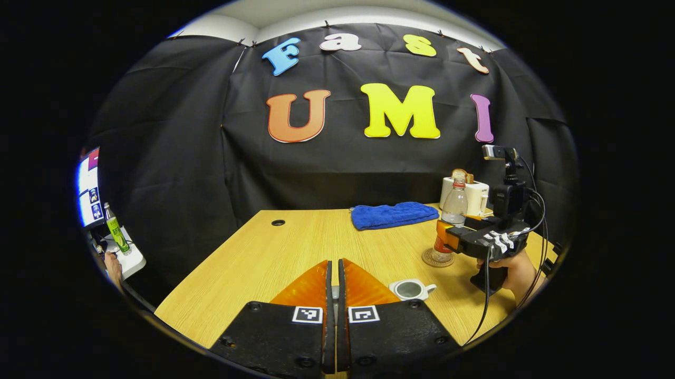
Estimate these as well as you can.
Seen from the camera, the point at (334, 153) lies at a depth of 66.4 cm.
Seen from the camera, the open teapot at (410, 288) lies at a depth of 19.5 cm.
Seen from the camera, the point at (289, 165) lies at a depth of 68.1 cm.
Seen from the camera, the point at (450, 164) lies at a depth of 60.9 cm.
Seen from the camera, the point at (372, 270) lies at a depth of 32.6 cm.
